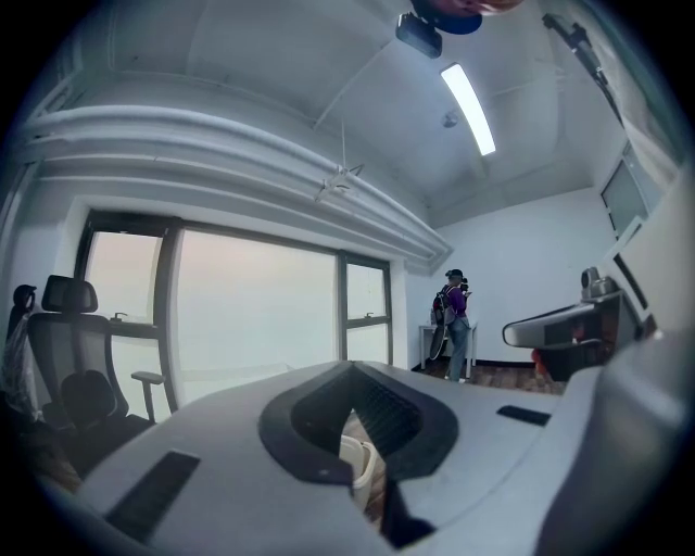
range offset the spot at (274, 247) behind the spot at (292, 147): 0.74m.
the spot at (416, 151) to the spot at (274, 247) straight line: 2.44m.
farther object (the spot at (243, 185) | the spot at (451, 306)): The spot at (451, 306).
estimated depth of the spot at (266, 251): 1.49m.
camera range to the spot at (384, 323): 2.37m.
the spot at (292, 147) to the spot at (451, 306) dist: 2.22m.
